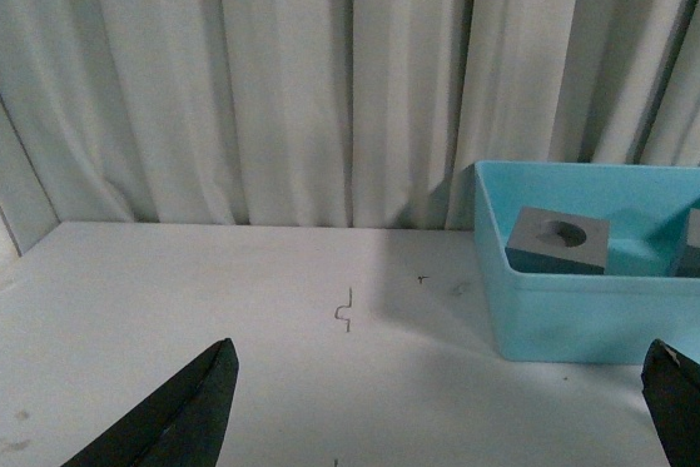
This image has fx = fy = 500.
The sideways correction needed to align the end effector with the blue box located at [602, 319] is 17.6 centimetres to the right.
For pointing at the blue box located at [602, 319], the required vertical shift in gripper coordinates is down.
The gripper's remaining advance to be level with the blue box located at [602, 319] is 25.2 centimetres.
